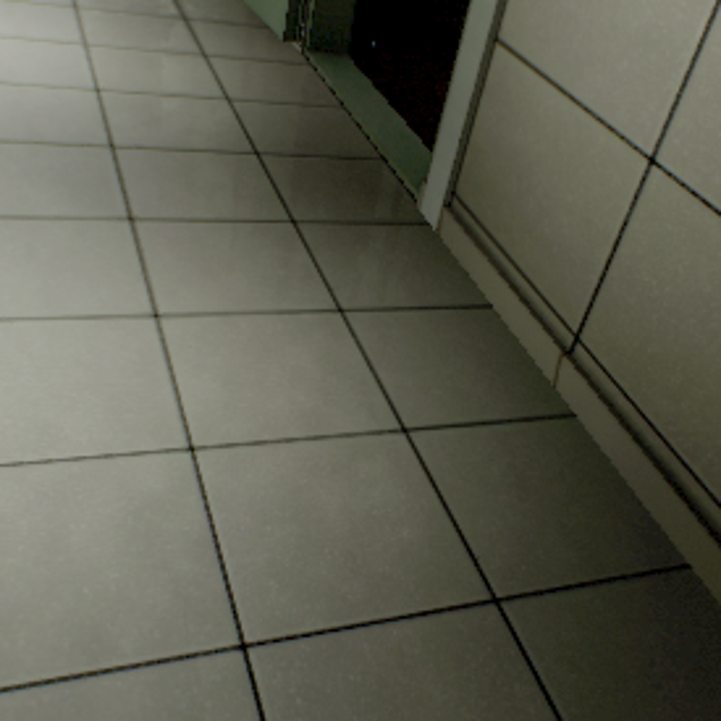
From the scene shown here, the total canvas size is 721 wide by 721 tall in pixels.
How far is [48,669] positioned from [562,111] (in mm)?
1753

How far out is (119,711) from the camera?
4.25 ft

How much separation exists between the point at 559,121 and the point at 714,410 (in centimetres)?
89

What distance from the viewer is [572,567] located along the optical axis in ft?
5.64

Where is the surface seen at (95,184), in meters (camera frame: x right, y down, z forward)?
(-0.82, -0.54, 2.66)

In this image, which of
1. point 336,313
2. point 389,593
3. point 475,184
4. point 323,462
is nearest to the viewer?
point 389,593

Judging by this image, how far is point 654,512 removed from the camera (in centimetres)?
189

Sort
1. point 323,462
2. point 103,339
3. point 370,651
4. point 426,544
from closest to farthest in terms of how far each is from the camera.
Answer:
point 370,651, point 426,544, point 323,462, point 103,339

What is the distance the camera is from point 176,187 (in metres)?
2.75

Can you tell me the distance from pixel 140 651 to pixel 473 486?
808 millimetres

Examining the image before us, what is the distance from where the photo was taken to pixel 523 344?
237cm

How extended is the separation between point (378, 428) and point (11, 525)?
0.81 m

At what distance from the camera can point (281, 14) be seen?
406 centimetres

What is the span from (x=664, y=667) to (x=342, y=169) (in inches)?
83.2

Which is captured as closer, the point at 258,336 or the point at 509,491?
the point at 509,491

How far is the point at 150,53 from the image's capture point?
3691 millimetres

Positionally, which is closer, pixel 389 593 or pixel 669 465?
pixel 389 593

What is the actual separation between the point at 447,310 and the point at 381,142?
1124 millimetres

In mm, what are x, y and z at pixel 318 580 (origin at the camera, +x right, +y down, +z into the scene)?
(-78, 421, 1573)

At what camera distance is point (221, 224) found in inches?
103

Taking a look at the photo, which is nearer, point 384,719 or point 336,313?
point 384,719

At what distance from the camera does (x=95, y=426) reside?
5.90 feet

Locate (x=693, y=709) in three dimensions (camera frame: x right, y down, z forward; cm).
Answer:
(61, 64, 149)
